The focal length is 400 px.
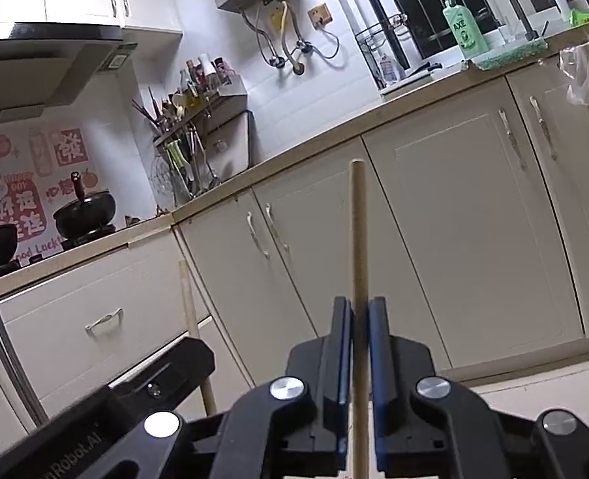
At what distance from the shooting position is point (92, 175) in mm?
1690

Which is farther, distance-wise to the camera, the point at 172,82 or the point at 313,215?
the point at 172,82

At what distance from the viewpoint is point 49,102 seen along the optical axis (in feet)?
4.942

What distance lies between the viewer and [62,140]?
1.588m

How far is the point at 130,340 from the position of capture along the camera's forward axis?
3.612 feet

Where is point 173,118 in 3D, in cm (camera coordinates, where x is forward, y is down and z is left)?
(176.2, -54.8, 57.7)

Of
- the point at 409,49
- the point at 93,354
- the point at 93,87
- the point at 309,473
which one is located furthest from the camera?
the point at 93,87

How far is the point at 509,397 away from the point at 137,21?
2019 millimetres

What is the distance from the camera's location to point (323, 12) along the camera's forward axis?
4.631 feet

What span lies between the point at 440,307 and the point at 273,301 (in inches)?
20.09

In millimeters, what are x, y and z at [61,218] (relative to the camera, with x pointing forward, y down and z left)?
(1286, -61, 855)

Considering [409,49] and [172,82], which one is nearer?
[409,49]

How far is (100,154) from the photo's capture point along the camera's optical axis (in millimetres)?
1747

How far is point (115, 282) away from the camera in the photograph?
111.5cm

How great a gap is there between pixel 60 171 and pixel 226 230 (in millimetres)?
935

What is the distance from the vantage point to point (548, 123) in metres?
0.682

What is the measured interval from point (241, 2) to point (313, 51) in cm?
39.5

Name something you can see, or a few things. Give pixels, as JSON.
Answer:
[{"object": "upright wooden chopstick", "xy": [358, 231]}]
